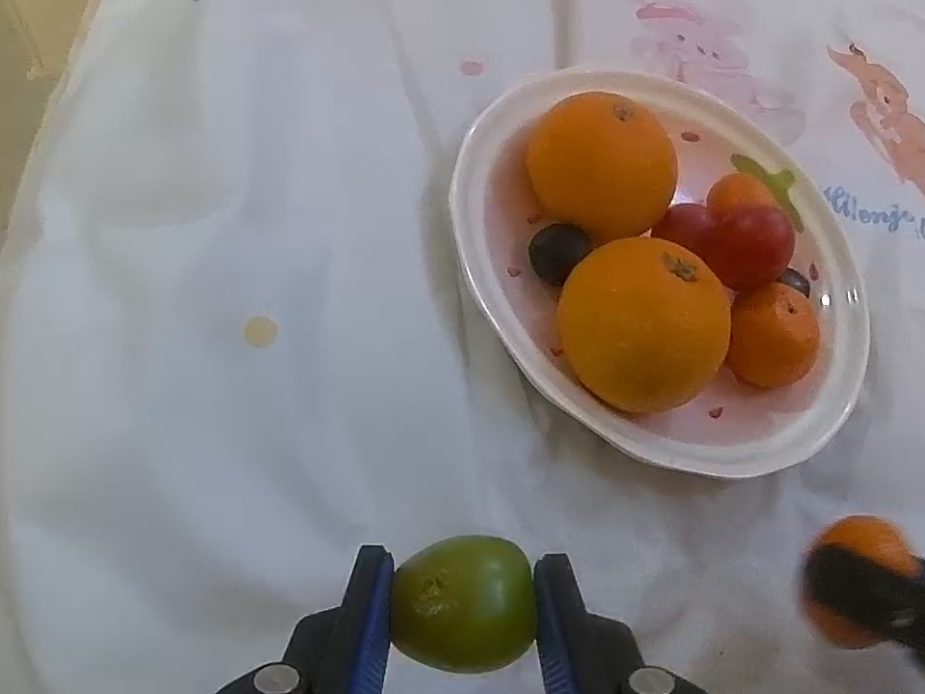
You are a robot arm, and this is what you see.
<question>With a dark bar growing down from the image's top, would the orange located at (641, 311) stay uncovered longer than the green fruit located at (465, 611)?</question>
<answer>no</answer>
<question>To describe the orange located at (641, 311) compared to the pink plate located at (733, 429) in real life, which word is inaccurate, bigger or smaller?</question>
<answer>bigger</answer>
<question>With 12 o'clock as straight ahead, which is closer to the direction of the pink plate located at (733, 429) for a viewer in front of the camera looking back at it: 3 o'clock or 9 o'clock?</question>
<answer>9 o'clock</answer>
<question>If a spotlight sweeping sideways lit the orange located at (641, 311) first and then the green fruit located at (465, 611), which way was it moving, right or left?</question>
<answer>left</answer>
<question>If you nudge a selection box from the green fruit located at (465, 611) to the orange located at (641, 311) on this image using arrow keys, do you press right or left?</question>
<answer>right</answer>
<question>If a waterline drawn on the image rose steadily from its bottom edge, which of the orange located at (641, 311) or the green fruit located at (465, 611) would it reach first?</question>
<answer>the green fruit</answer>
